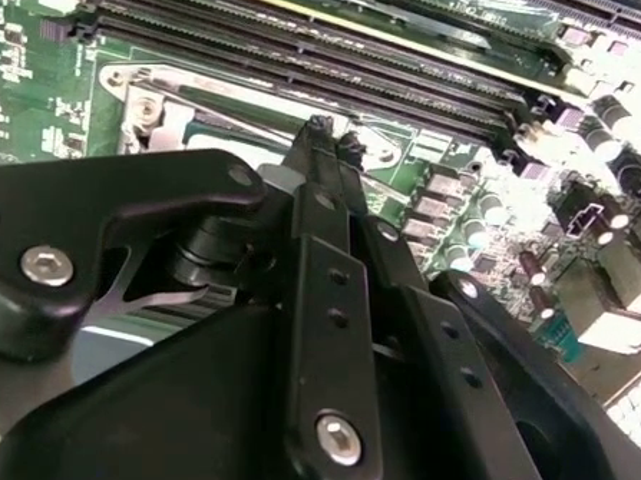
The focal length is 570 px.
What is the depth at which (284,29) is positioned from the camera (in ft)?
0.542

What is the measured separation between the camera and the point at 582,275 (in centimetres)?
22.7

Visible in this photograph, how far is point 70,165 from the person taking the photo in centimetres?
8.7

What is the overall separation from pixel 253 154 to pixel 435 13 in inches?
2.79

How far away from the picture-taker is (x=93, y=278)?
0.072m

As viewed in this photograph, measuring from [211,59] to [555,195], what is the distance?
13.1 centimetres

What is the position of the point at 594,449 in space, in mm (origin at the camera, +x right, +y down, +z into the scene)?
(41, 31, 91)

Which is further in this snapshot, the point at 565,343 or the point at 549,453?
the point at 565,343

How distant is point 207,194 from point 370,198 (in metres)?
0.117

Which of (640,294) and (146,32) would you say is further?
(640,294)

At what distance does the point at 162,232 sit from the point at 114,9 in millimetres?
98

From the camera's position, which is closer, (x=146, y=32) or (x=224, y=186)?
(x=224, y=186)

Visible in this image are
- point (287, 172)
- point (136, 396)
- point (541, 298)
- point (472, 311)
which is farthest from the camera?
point (541, 298)

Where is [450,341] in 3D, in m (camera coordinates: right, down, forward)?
(0.020, 0.016, 0.091)

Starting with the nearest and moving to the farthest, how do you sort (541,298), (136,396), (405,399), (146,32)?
(136,396), (405,399), (146,32), (541,298)

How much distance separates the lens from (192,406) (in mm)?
68

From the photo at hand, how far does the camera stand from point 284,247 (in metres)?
0.103

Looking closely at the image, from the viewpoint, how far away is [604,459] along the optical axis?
0.089 meters

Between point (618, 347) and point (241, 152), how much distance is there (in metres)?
0.157

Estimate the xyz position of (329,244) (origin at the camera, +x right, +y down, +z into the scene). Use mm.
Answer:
(1, 1, 100)

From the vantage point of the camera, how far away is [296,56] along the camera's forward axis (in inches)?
6.62

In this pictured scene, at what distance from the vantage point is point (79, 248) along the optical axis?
7.4cm

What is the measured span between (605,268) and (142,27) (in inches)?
7.51
